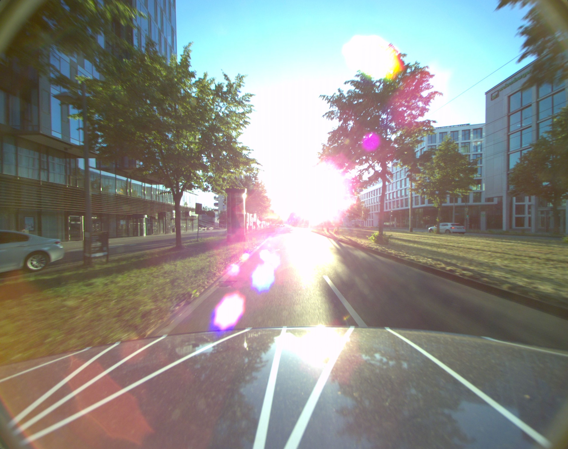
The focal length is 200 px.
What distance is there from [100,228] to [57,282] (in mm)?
19834

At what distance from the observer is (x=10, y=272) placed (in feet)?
19.8

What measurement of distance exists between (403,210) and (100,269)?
270ft

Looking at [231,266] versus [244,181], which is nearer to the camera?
[231,266]

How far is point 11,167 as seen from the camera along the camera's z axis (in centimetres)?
1436

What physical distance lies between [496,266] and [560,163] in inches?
485

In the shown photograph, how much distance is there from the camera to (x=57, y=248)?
7366 mm

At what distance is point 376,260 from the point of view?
335 inches

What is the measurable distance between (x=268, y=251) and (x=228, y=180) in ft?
15.7

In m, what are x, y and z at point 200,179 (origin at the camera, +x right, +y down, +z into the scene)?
(-5.96, -3.30, 14.01)

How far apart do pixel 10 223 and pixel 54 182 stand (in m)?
4.37

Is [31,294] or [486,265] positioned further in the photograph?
[486,265]

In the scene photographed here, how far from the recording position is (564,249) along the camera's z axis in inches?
396

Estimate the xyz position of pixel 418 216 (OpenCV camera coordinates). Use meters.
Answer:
(38.27, -2.99, 57.05)

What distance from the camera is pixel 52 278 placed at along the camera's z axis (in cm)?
613

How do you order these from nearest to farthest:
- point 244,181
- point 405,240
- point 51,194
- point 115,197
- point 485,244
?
point 485,244
point 405,240
point 51,194
point 115,197
point 244,181

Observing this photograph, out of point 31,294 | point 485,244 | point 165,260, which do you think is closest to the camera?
point 31,294

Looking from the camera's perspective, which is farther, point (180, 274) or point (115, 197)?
point (115, 197)

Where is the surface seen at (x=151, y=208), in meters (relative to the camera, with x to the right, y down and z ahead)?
(-19.02, -2.56, 28.39)

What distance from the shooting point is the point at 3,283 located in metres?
5.88

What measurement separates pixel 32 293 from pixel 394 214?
1405 inches

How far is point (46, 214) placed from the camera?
16634 mm

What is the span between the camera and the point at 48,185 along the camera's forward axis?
1634cm
